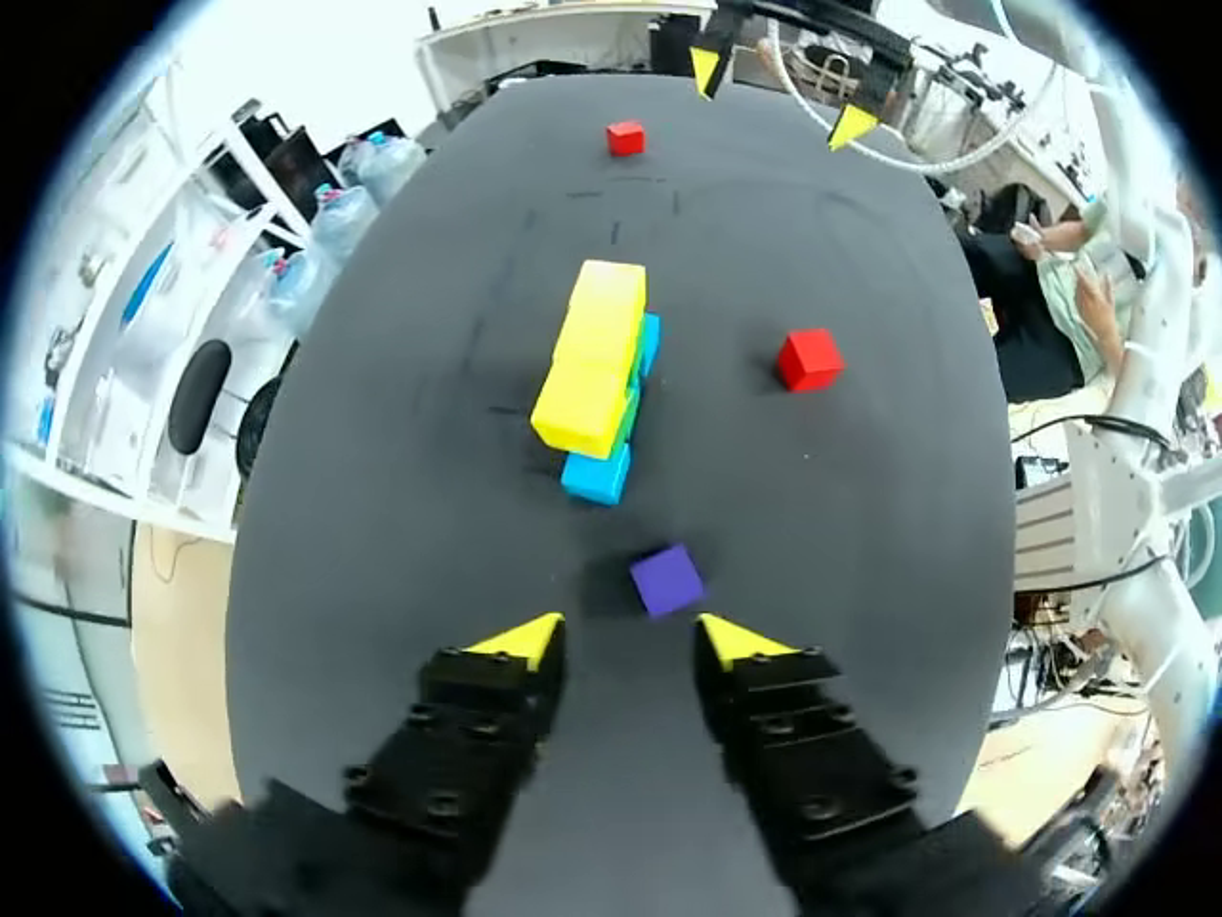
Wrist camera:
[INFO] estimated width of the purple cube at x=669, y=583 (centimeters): 3.0
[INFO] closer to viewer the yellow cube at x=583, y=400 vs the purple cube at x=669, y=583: yellow cube
